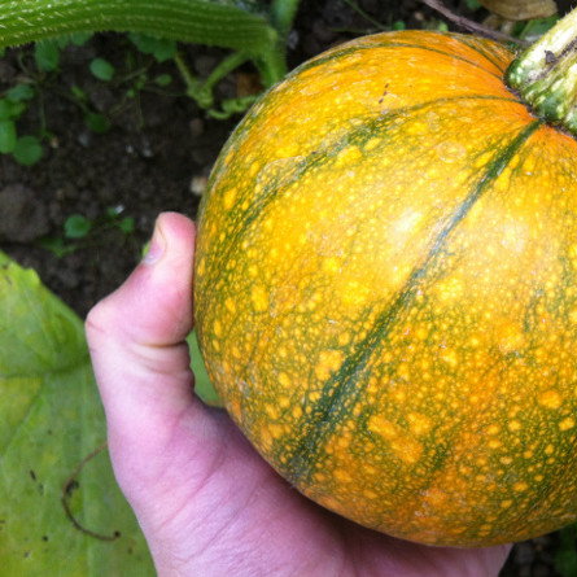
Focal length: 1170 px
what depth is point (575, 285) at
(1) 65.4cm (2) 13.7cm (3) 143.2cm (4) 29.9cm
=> 4
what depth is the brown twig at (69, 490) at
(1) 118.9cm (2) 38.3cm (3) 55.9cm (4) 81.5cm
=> 2
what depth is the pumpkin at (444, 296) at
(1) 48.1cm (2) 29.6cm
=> 2
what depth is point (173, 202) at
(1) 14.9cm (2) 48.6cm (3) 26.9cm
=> 2
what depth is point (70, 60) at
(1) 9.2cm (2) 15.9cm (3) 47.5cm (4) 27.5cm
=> 3
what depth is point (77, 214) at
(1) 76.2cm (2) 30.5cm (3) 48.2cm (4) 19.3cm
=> 3
